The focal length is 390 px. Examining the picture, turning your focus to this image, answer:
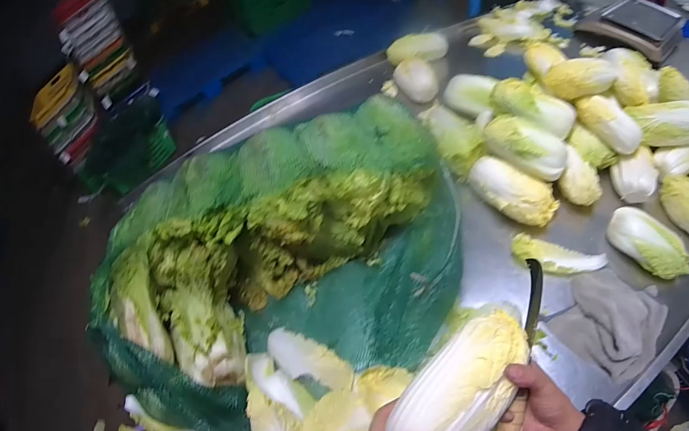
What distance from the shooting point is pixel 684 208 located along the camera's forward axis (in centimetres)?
54.2

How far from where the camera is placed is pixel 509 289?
0.62 meters

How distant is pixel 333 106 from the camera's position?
1.10m

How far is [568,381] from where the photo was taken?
19.41 inches

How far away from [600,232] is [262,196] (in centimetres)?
63.4

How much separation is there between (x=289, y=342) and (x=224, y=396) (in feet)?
0.49

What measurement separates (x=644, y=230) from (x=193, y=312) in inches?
32.24

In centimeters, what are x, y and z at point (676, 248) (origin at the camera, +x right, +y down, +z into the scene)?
(58.1, 5.9, 49.1)

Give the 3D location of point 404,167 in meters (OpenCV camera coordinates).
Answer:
(0.102, -0.083, 0.652)

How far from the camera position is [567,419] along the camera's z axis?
28.6 cm

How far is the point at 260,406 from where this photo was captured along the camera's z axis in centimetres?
54.9

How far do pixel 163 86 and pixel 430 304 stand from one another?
370.5 cm

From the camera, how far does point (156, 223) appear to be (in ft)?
2.10

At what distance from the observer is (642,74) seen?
2.055 feet

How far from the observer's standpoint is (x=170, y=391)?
0.53 metres

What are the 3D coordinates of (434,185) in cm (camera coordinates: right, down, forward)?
(16.8, -5.6, 70.3)
